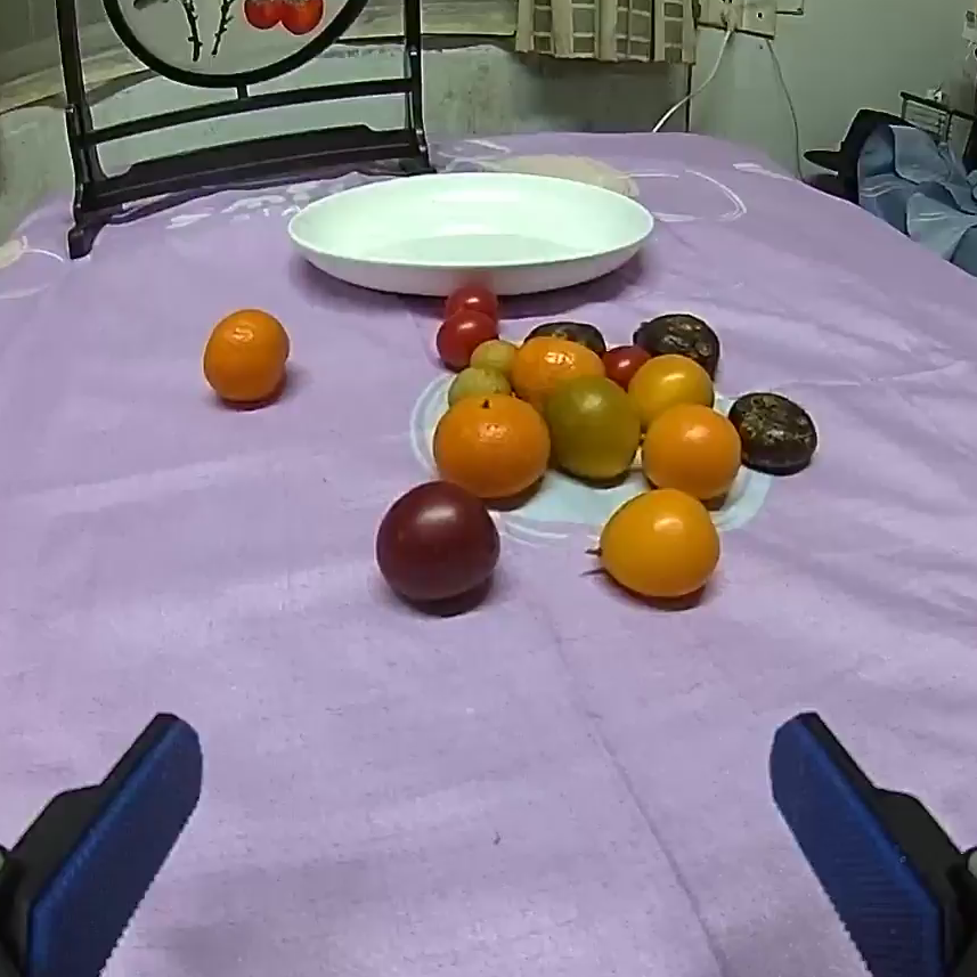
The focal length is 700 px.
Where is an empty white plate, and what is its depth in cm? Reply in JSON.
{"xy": [472, 230], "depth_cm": 51.0}
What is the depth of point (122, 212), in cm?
61.4
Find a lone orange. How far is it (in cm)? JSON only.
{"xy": [246, 356], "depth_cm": 30.5}
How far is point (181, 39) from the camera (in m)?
0.520
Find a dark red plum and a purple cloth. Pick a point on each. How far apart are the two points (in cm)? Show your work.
Dark red plum: pixel (438, 544), depth ≈ 21.0 cm
Purple cloth: pixel (483, 821), depth ≈ 16.5 cm
Difference in the image plane ≈ 7.0 cm
Depth difference = 21.0 - 16.5 = 4.5 cm
Total distance = sqrt(difference in the image plane^2 + depth difference^2) = sqrt(7.0^2 + 4.5^2) = 8.3 cm
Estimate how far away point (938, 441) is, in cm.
29.6
